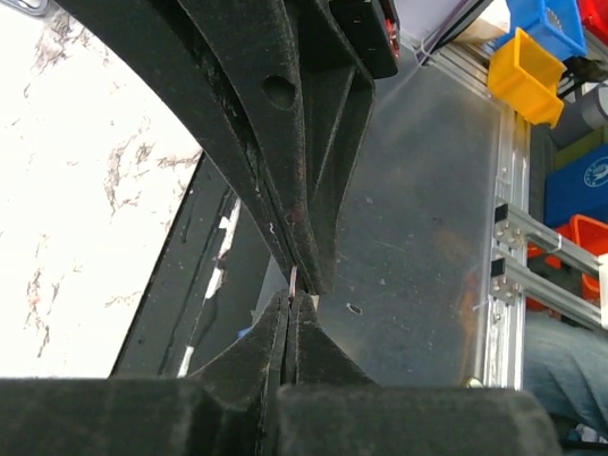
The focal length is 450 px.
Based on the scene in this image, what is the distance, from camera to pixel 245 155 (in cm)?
13.1

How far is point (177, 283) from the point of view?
0.51 meters

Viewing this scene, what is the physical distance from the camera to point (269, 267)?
0.56 metres

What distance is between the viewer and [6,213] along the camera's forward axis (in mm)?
451

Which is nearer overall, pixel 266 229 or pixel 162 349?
pixel 266 229

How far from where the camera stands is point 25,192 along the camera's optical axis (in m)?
0.47

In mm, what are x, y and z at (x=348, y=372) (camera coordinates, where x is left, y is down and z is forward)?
(-8, 27, 81)

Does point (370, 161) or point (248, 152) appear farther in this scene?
point (370, 161)

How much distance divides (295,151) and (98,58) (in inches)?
20.82

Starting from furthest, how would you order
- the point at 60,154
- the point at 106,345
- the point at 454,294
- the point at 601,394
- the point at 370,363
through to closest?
1. the point at 601,394
2. the point at 454,294
3. the point at 370,363
4. the point at 60,154
5. the point at 106,345

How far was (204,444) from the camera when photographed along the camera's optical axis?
4.4 cm

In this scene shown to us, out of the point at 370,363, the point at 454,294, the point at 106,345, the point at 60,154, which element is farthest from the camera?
the point at 454,294

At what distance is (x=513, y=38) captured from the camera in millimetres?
909

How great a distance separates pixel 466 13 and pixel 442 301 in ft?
1.61

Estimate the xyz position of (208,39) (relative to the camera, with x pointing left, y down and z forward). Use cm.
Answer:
(2.2, -4.3, 10.2)

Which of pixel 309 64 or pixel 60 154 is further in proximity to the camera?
pixel 60 154

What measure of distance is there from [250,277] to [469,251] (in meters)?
0.40

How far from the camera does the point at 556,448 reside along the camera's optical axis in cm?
3.1

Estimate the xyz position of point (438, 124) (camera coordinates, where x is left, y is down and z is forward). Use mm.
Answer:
(-246, -189, 814)

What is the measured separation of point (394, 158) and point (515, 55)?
38.3 centimetres

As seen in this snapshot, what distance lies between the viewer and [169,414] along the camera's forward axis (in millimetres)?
34

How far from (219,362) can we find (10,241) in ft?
1.48

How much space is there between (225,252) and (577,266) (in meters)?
0.71
